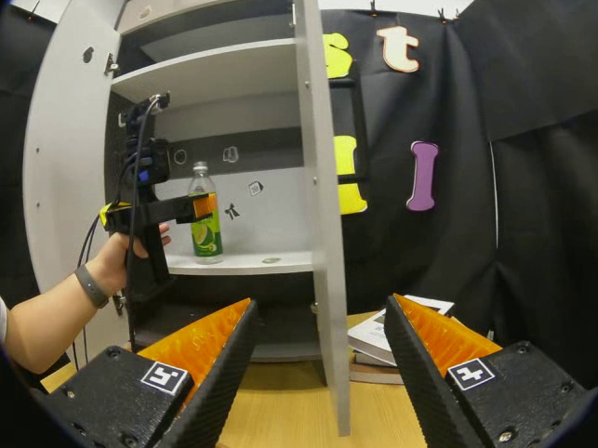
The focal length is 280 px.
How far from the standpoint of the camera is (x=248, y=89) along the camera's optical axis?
2.019ft

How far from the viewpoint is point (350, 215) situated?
96.0 centimetres

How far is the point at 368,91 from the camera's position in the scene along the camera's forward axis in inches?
34.99

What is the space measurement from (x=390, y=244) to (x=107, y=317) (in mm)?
933

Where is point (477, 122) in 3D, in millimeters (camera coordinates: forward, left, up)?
(894, -724, 458)

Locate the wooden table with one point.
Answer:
(312, 443)

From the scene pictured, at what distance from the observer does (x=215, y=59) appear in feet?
1.403

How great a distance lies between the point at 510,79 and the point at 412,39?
0.451 meters

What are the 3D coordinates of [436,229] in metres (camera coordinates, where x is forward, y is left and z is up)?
(0.986, -0.523, -0.029)

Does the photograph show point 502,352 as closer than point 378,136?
Yes

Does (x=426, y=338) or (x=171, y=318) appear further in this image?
(x=171, y=318)

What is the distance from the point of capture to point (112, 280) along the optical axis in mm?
294

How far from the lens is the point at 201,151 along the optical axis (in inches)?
27.55

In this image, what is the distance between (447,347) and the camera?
91 millimetres

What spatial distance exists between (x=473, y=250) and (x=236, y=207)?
3.071 ft

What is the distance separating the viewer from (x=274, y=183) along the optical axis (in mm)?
704

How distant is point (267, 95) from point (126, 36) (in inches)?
18.15

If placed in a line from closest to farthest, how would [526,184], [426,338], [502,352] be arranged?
1. [502,352]
2. [426,338]
3. [526,184]
